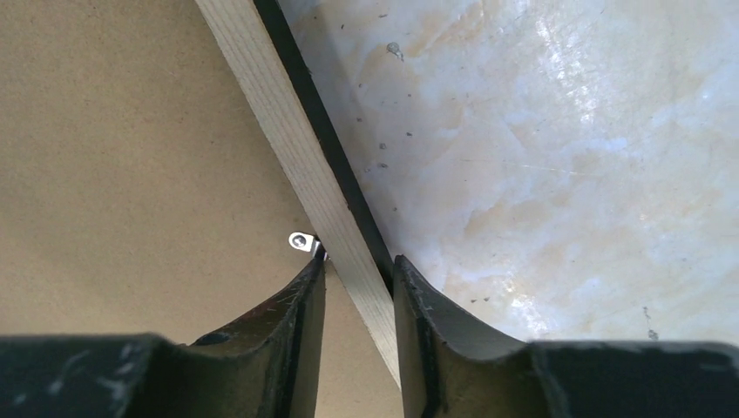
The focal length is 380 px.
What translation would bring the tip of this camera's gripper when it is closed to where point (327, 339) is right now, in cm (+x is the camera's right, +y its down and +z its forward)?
(-1.6, 3.9, 2.6)

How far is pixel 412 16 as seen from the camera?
11.3 centimetres

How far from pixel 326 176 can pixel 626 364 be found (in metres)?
0.102

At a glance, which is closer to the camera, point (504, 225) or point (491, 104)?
point (491, 104)

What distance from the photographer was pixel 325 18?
0.115 metres

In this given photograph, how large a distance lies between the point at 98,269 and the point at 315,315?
0.124 metres

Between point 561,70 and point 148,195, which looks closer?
point 561,70

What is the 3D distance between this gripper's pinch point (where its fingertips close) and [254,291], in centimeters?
5.0

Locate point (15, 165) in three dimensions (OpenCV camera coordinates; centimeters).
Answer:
(-13.5, -1.8, 14.2)

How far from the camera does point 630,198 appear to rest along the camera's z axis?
13.3 cm

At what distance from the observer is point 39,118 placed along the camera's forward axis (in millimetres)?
133

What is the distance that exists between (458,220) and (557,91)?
2.19 inches

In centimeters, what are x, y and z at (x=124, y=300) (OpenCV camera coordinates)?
(-11.3, 4.1, 17.1)

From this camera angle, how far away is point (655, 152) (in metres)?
0.125

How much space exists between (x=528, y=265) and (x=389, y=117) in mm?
82

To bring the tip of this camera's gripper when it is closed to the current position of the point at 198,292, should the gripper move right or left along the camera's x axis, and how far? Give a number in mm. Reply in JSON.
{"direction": "left", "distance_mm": 72}

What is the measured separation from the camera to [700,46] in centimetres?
10.8

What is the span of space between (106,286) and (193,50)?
0.116 metres

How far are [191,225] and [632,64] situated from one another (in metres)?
0.163

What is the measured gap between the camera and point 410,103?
0.412 ft

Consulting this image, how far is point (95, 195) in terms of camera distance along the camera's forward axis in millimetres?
146

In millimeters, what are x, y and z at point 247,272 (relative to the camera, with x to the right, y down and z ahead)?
(-52, 26, 159)

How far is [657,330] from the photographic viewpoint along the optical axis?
16.2 cm

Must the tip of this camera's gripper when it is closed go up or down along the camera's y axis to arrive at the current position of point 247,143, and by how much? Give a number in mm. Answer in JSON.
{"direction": "up", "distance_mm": 44}
